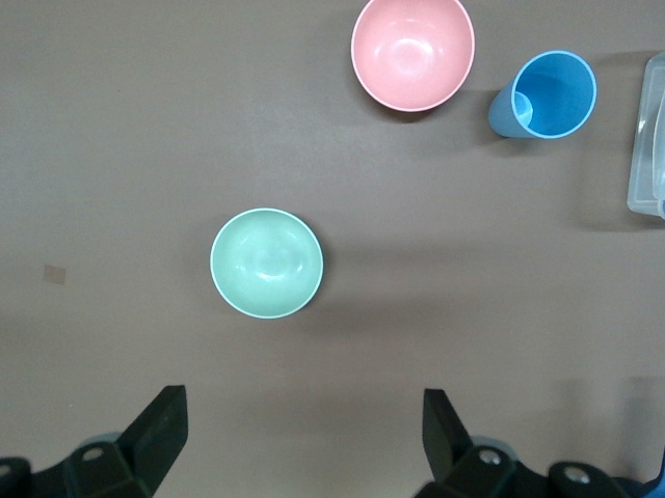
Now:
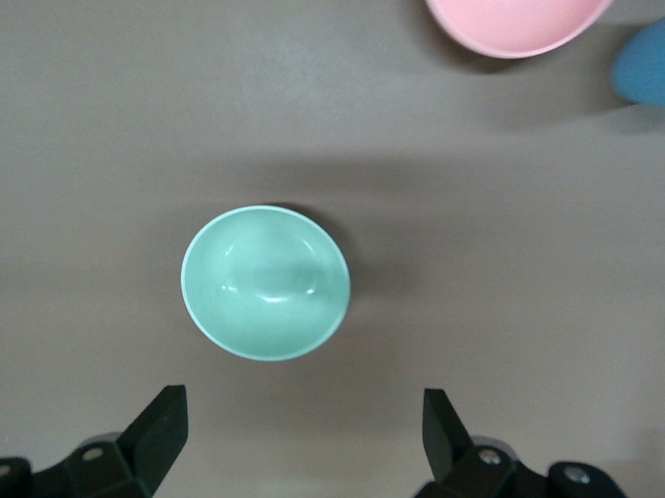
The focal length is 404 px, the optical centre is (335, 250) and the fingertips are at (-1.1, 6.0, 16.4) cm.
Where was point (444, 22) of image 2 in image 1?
[370, 91]
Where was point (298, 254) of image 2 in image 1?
[290, 245]
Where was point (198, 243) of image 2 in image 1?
[222, 235]
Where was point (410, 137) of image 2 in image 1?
[362, 164]
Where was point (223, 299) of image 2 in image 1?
[239, 277]
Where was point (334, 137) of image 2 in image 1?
[311, 166]
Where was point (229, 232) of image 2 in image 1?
[243, 228]
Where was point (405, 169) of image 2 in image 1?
[359, 185]
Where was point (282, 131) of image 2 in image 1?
[277, 164]
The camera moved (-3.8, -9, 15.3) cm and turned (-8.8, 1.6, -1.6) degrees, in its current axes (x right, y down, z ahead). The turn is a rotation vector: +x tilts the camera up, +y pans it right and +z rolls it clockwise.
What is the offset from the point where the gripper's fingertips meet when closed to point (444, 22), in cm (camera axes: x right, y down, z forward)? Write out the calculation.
Match in image 1: (370, 91)
Lens distortion: small
With the camera's turn undone = (370, 91) rotated by (8.8, -1.6, 1.6) degrees = (367, 16)
Shift in x = 367 - 444 = -77 px
Pixels from centre = 367 - 335 = 32 px
Depth = (focal length * move right - pixels from centre * move ahead) / shift = (404 * (-3.8) - 32 * 15.3) / (-77) = (-1535.2 - 489.6) / (-77) = -2024.8 / (-77) = 26.3 cm
Right of the camera: about 7.2 cm
Down from the camera: about -15.0 cm
Offset = (right, down, depth) - fingertips = (7.2, -15.0, 26.3) - (-1.1, 6.0, 16.4) = (8.3, -21.0, 9.9) cm
Is that point where the fingertips would close? no
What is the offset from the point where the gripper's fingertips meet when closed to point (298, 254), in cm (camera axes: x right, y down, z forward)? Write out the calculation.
Match in image 1: (290, 245)
Lens distortion: small
With the camera's turn undone = (290, 245) rotated by (8.8, -1.6, 1.6) degrees = (279, 181)
Shift in y = 181 - 254 = -73 px
Pixels from centre = 181 - 250 = -69 px
Depth = (focal length * move down - pixels from centre * move ahead) / shift = (404 * (-9) - (-69) * 15.3) / (-73) = (-3636 - (-1055.7)) / (-73) = -2580.3 / (-73) = 35.3 cm
Right of the camera = (x - centre x) * depth / focal length = (298 - 335) * 35.3 / 404 = -3.2 cm
Down from the camera = (y - centre y) * depth / focal length = (254 - 250) * 35.3 / 404 = 0.3 cm
Offset = (right, down, depth) - fingertips = (-3.2, 0.3, 35.3) - (-1.1, 6.0, 16.4) = (-2.1, -5.7, 18.9) cm
Is that point where the fingertips would close? no
